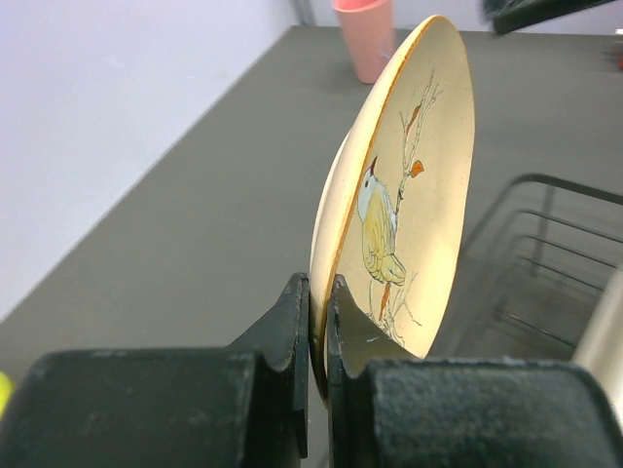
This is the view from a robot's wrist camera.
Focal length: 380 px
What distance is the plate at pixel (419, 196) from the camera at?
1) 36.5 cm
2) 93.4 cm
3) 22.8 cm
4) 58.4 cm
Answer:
3
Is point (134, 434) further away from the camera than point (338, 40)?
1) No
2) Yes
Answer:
1
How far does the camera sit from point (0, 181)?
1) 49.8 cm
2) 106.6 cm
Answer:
1
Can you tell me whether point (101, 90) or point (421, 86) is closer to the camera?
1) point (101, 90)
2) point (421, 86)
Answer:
2
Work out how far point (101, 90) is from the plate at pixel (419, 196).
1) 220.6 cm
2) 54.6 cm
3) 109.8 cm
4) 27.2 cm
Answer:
2
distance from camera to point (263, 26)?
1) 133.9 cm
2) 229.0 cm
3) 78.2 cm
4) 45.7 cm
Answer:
3
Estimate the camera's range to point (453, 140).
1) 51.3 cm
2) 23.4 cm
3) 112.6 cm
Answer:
2
